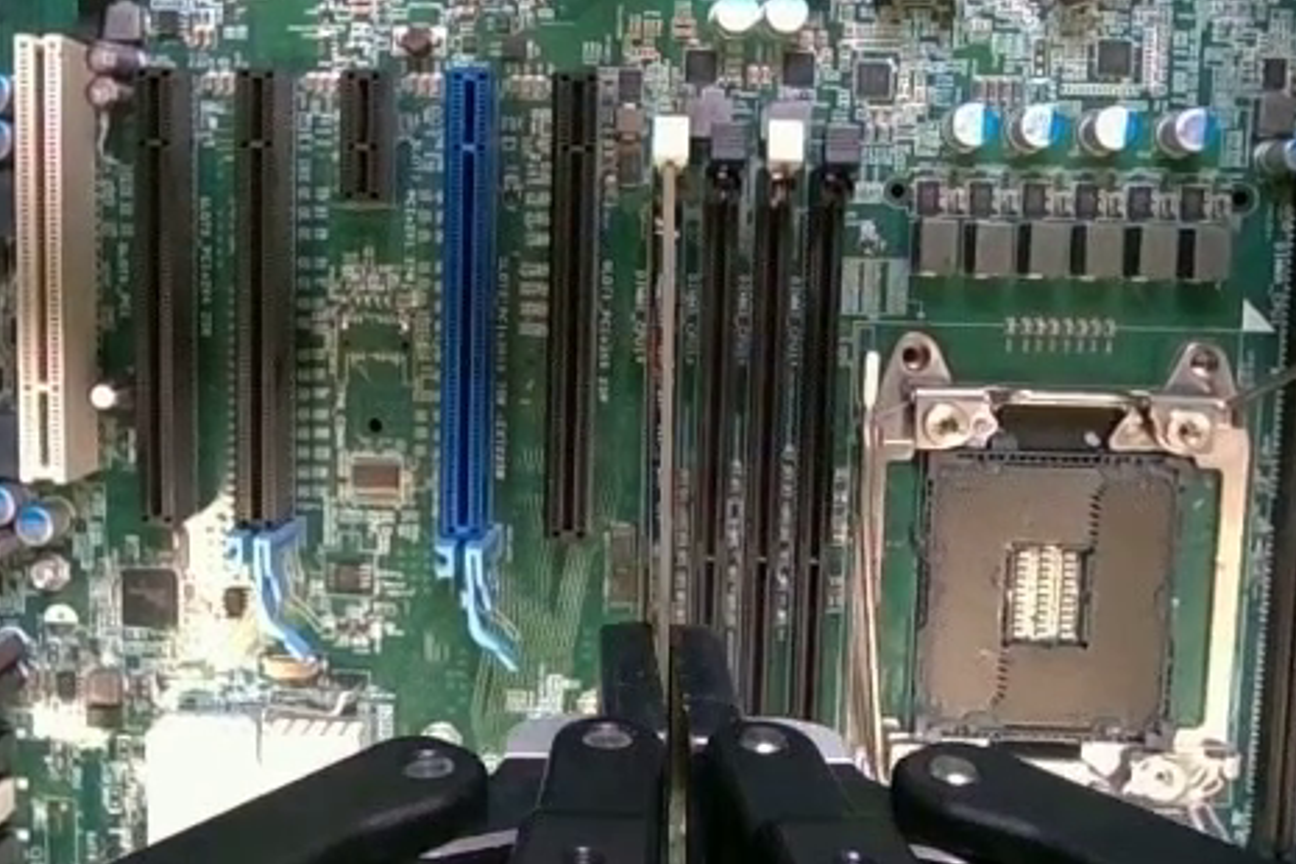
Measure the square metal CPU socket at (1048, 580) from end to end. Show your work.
Real size: about 5.7 cm
Endpoints: (1041, 738), (1055, 454)
Apparent size = sqrt((1055 - 1041)^2 + (738 - 454)^2) = 284 px
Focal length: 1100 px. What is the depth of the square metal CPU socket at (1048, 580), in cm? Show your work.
Depth = focal length * real size / apparent size = 1100 * 5.7 / 284 = 22.1 cm
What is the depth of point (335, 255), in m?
0.218
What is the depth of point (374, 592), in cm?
22.4
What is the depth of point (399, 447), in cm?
22.1
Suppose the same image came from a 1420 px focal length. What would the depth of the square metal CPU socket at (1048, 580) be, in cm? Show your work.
Depth = focal length * real size / apparent size = 1420 * 5.7 / 284 = 28.5 cm
